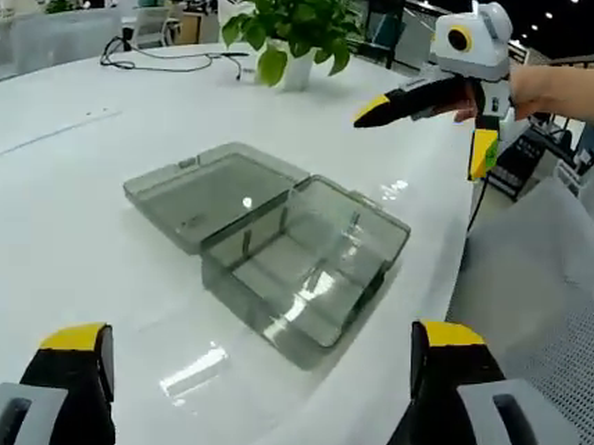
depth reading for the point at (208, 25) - 3.689 m
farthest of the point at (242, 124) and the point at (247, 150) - the point at (242, 124)
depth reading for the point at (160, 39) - 2.230 m
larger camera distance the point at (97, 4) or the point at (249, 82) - the point at (97, 4)
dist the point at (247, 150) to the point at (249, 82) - 0.440 m
